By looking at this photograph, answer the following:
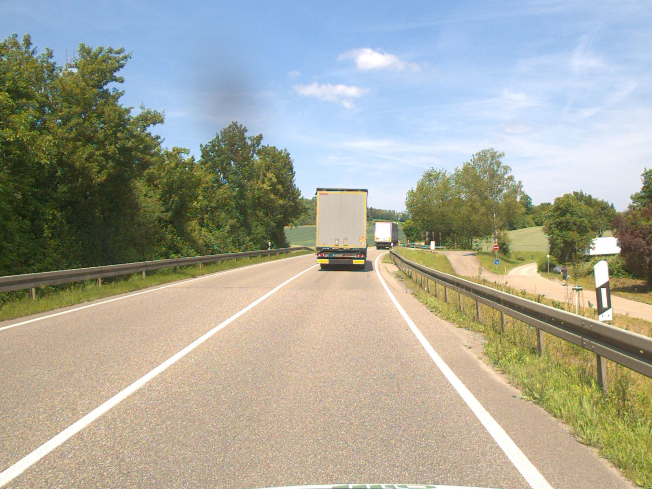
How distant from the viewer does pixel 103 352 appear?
359 inches

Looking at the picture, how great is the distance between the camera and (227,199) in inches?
1926

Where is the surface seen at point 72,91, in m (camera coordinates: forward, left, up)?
(22.65, 8.61, 4.95)

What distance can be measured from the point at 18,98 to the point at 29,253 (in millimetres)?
4980

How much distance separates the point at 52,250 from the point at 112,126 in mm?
4861

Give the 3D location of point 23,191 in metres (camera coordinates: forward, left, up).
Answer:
(20.96, 9.46, 1.58)

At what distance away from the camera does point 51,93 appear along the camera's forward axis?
2308 centimetres

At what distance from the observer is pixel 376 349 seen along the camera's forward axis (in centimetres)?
942

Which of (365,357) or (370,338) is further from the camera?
(370,338)

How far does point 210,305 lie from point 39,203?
32.7 feet

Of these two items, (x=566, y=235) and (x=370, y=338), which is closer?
(x=370, y=338)

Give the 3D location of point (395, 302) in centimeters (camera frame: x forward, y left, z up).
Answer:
(1678, -177, -140)

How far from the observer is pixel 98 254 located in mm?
25993

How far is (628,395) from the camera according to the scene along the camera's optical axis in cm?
542

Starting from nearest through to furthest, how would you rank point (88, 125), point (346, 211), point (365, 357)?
point (365, 357)
point (88, 125)
point (346, 211)

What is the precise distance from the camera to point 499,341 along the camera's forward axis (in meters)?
8.73

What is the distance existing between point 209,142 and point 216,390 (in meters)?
50.9

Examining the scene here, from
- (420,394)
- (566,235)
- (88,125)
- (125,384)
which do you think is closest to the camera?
(420,394)

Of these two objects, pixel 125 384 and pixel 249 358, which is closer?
pixel 125 384

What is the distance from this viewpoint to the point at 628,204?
2500 inches

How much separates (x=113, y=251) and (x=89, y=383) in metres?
21.0

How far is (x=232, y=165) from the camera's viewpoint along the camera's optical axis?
197ft

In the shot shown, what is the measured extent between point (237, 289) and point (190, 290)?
141cm
